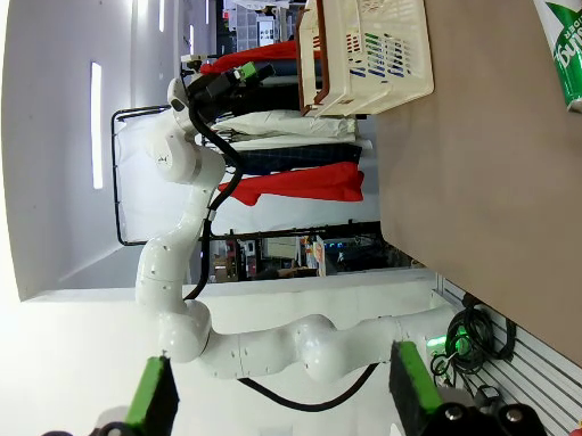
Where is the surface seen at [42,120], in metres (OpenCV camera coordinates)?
(-1.649, -0.664, 2.331)

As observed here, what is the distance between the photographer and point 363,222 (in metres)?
3.05

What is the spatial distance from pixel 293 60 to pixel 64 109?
1831mm

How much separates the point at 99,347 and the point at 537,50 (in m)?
2.18

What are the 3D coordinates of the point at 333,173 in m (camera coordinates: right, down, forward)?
(0.217, -0.230, 2.100)

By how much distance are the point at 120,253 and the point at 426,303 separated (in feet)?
9.33

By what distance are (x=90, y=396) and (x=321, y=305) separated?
1384mm

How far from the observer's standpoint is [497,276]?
0.54 m

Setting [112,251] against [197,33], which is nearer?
[112,251]

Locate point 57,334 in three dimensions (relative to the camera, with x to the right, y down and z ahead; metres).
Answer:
(-1.263, 0.618, 1.904)

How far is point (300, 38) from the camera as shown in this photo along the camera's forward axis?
1.02 meters

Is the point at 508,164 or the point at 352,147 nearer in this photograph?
the point at 508,164

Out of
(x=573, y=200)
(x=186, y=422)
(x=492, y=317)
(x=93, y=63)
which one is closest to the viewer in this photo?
(x=573, y=200)

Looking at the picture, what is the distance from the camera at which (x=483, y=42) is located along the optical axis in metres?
0.51

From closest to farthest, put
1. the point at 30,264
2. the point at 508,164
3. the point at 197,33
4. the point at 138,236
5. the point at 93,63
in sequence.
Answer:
the point at 508,164, the point at 30,264, the point at 138,236, the point at 93,63, the point at 197,33

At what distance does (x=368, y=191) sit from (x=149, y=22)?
433.4 cm

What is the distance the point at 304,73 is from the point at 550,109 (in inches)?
29.03

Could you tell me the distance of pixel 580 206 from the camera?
14.07 inches

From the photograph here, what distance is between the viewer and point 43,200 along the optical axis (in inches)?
91.75

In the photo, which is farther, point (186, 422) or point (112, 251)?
point (112, 251)

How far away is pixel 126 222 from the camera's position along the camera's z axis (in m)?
2.77

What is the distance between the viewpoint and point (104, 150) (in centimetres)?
351.2

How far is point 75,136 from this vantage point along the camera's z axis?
2888mm
